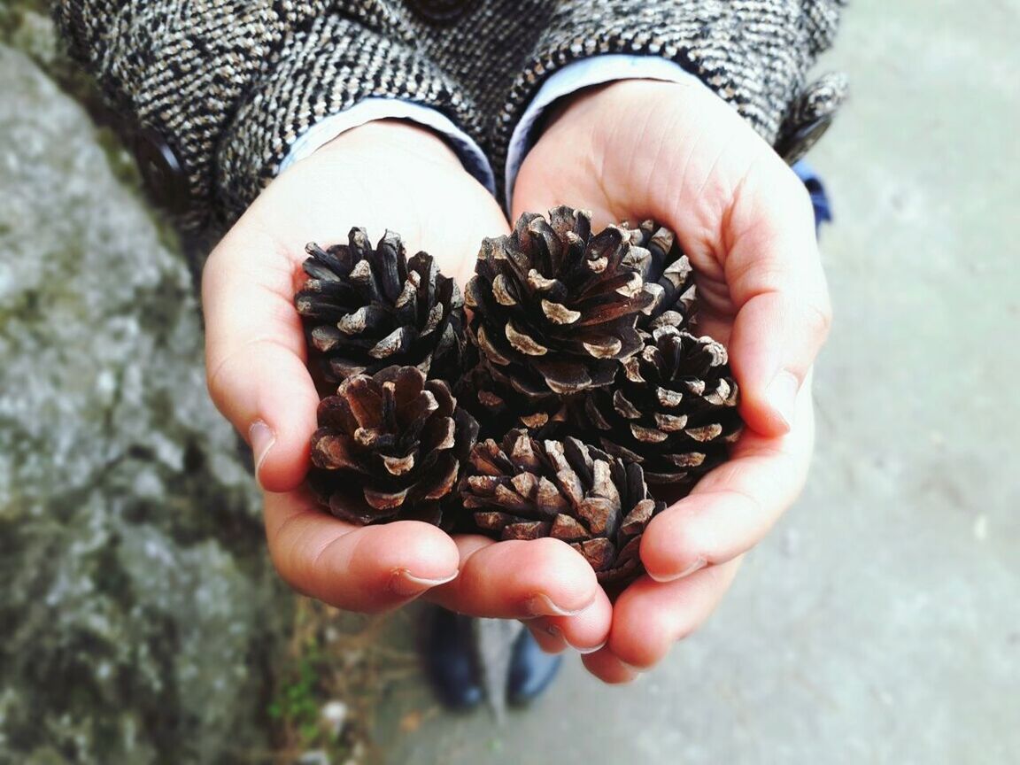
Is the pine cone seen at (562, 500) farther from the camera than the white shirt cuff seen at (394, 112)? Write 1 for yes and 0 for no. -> 0
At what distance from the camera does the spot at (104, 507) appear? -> Close to 22.8 in.
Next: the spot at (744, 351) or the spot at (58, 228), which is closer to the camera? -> Should be the spot at (744, 351).
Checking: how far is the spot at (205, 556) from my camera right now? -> The depth is 24.4 in.
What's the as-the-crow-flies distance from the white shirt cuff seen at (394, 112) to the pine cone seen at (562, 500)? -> About 6.2 in.
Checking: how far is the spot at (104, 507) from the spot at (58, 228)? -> It's about 4.8 in.
